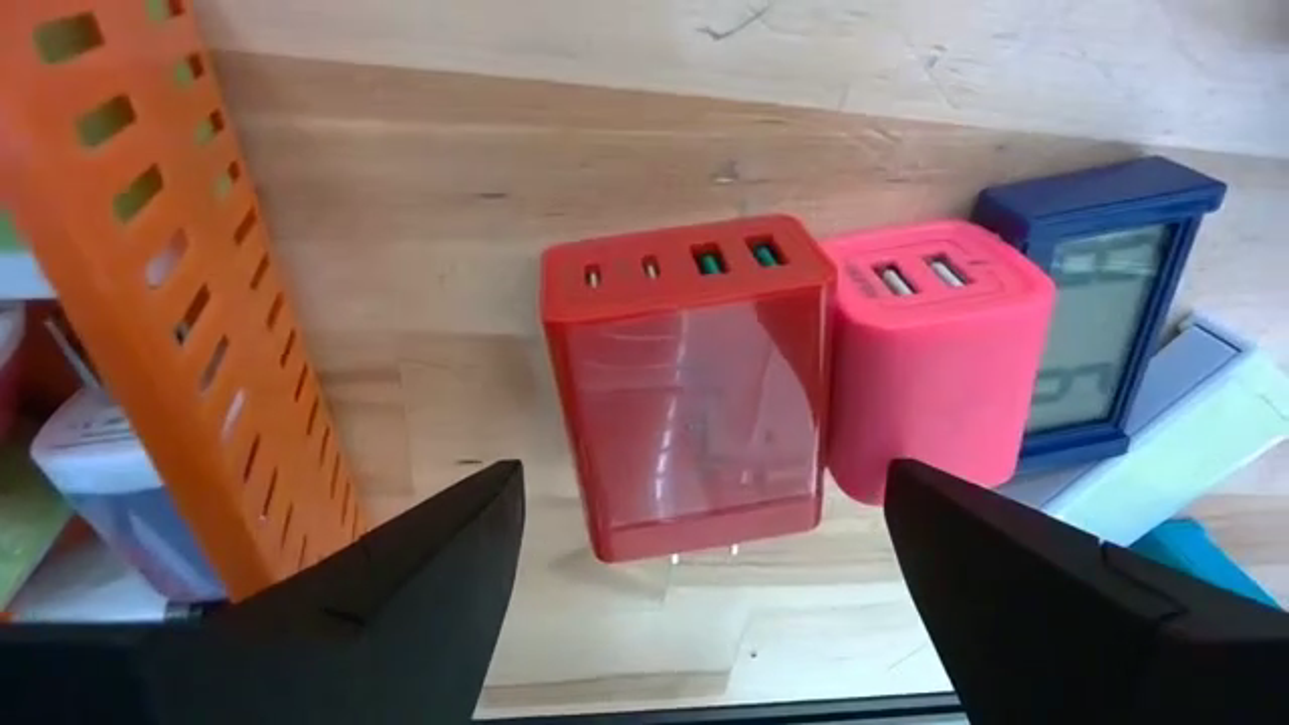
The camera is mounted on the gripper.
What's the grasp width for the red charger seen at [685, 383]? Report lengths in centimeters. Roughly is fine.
about 4 centimeters
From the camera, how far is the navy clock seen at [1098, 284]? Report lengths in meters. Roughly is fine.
about 0.12 meters
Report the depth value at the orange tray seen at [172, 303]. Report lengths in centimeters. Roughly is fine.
about 7 centimeters
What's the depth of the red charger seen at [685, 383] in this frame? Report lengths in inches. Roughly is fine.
about 4 inches
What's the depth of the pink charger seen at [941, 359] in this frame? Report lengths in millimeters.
about 98 millimeters
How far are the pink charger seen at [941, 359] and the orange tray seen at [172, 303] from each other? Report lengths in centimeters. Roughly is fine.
about 10 centimeters
